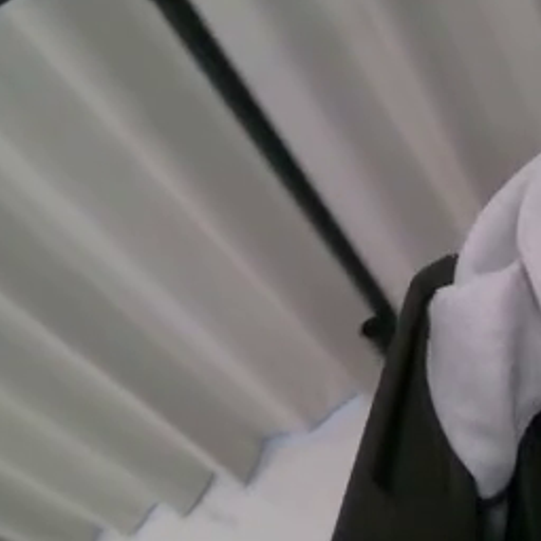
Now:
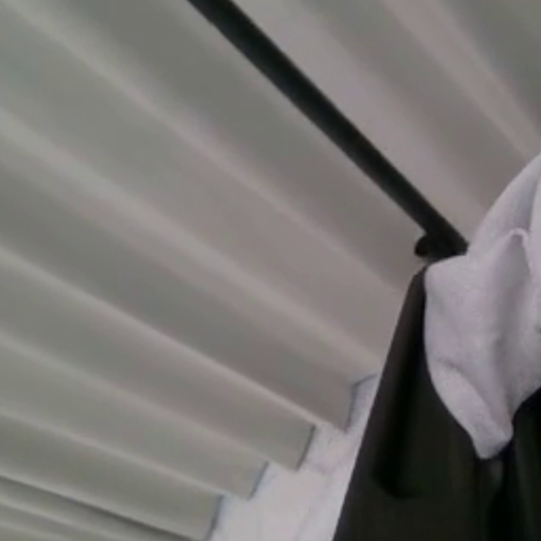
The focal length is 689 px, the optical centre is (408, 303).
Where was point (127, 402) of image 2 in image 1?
[27, 415]
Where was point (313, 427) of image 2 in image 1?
[213, 473]
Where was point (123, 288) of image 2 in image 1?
[53, 300]
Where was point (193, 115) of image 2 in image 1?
[166, 148]
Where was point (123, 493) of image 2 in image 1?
out of view
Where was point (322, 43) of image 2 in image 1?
[306, 109]
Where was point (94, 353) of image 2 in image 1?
[4, 359]
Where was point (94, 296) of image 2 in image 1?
[20, 302]
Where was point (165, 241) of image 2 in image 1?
[108, 262]
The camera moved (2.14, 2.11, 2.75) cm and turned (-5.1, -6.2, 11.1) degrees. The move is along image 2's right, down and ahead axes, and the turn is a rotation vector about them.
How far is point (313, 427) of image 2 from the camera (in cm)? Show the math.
Same point in image 1: (213, 473)
Lens distortion: small
With the camera's turn undone = (213, 473) rotated by (5.1, 6.2, -11.1) degrees = (323, 432)
Parallax in x = 323 - 313 = 10 px
Pixels from centre = 323 - 408 = -85 px
Depth = (focal length · move right - pixels from centre · move ahead) / parallax = (689 · 2.14 - (-85) · 2.75) / 10 = (1474.46 - (-233.75)) / 10 = 1708.21 / 10 = 170.8 cm
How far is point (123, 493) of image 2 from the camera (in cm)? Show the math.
Same point in image 1: out of view, so can't triangulate
Depth by eye ≈ 163.9 cm
